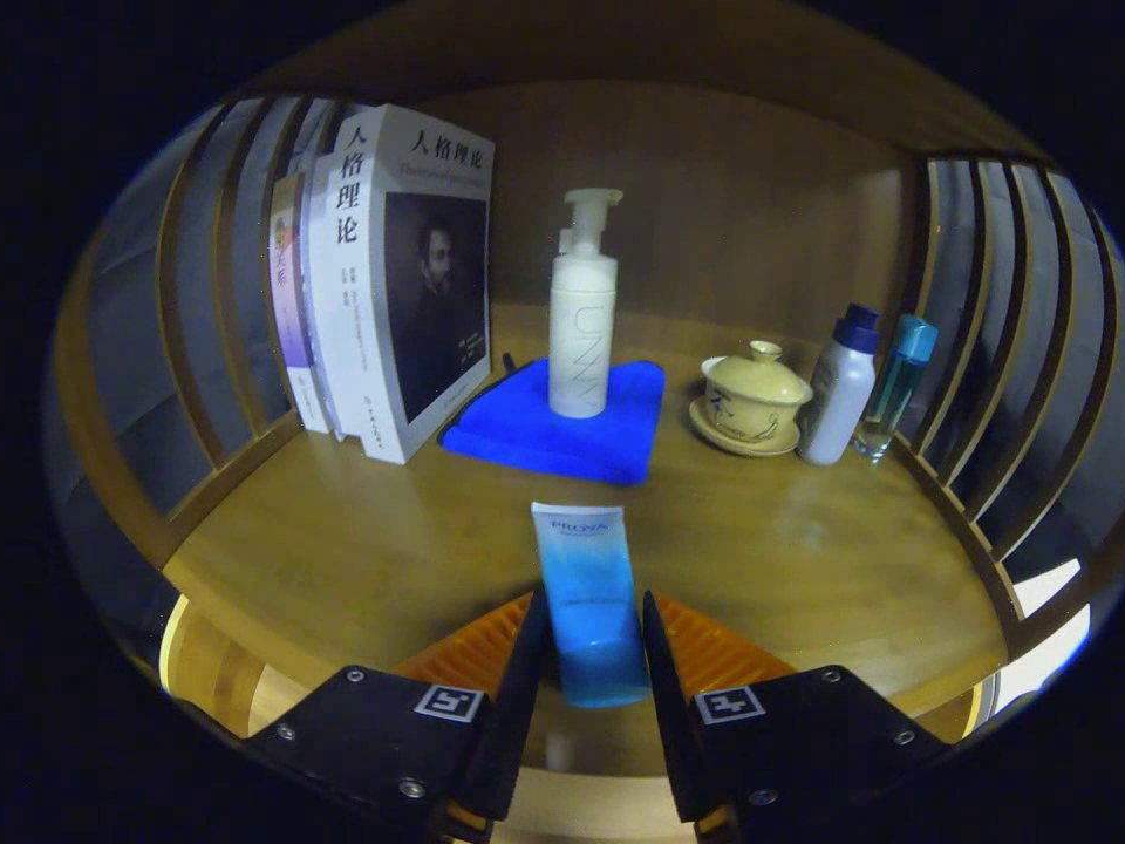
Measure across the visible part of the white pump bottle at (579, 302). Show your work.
Real size ≈ 4.2 cm
Opposite edges: (549, 301), (616, 305)
Size in the image = √((616 - 549)² + (305 - 301)²) = 67 px
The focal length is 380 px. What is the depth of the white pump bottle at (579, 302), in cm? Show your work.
Depth = focal length · real size / size in the image = 380 · 4.2 / 67 = 23.8 cm
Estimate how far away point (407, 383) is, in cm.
22.1
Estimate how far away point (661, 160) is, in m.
0.23
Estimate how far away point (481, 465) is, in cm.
23.7
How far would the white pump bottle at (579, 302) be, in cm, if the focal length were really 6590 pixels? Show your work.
Depth = focal length · real size / size in the image = 6590 · 4.2 / 67 = 413.1 cm
